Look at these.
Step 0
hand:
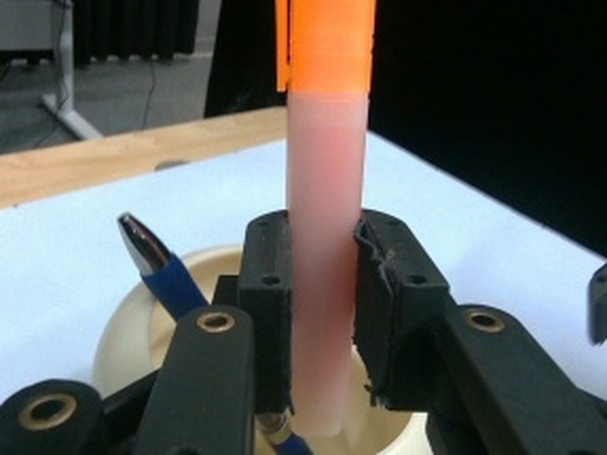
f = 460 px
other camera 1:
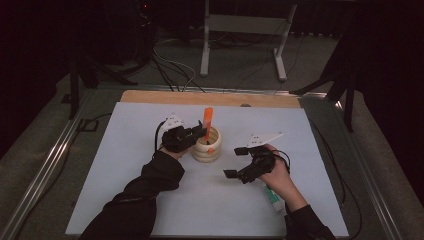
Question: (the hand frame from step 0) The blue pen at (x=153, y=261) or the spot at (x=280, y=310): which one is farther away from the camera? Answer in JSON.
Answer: {"value": "blue pen at (x=153, y=261)"}

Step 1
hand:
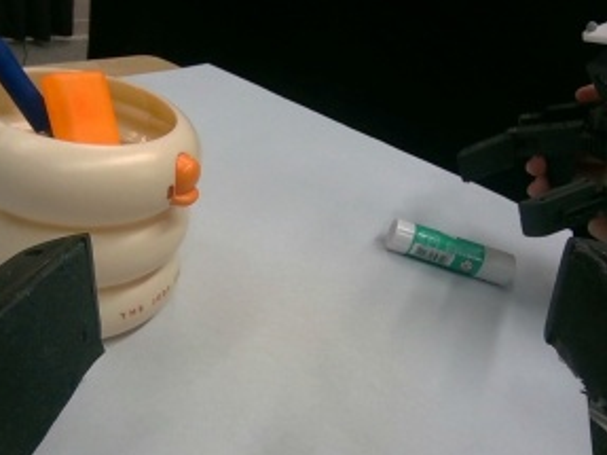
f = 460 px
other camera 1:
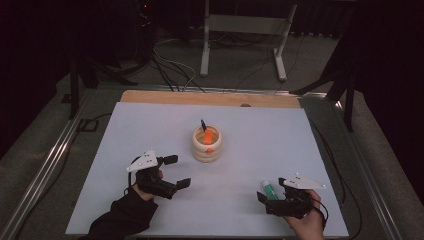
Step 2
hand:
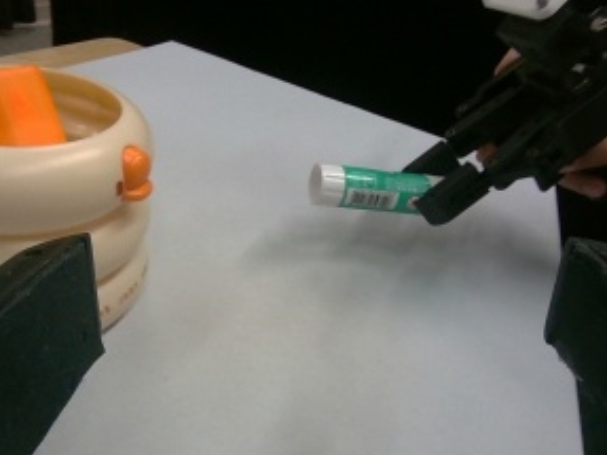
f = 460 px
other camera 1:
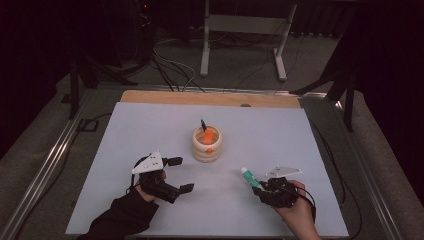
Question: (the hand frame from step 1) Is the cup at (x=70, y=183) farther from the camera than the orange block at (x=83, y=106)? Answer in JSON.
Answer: {"value": false}

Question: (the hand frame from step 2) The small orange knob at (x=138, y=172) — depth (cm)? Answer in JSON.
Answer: {"value_cm": 17.6}

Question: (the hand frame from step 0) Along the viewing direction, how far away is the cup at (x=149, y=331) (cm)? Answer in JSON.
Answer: {"value_cm": 11.9}

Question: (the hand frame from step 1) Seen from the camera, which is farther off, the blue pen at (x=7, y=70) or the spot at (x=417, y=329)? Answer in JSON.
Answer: {"value": "spot at (x=417, y=329)"}

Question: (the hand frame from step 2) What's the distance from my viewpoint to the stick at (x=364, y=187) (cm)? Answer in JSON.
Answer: {"value_cm": 26.9}

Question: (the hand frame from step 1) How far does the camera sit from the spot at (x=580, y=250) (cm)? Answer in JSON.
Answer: {"value_cm": 8.0}

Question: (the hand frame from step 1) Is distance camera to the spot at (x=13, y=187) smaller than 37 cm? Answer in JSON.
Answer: {"value": true}

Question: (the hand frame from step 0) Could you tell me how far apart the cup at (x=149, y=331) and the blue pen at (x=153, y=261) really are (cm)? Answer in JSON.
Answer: {"value_cm": 2.0}

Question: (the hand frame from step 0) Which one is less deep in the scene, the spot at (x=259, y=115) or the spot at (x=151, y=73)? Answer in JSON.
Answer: {"value": "spot at (x=259, y=115)"}

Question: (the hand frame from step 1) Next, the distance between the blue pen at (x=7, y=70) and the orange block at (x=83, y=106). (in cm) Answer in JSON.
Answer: {"value_cm": 3.2}

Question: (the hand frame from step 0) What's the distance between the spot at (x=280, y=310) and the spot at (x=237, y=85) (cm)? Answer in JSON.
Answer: {"value_cm": 144.9}

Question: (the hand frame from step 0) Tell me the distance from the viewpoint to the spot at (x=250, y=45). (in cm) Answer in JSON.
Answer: {"value_cm": 134.8}

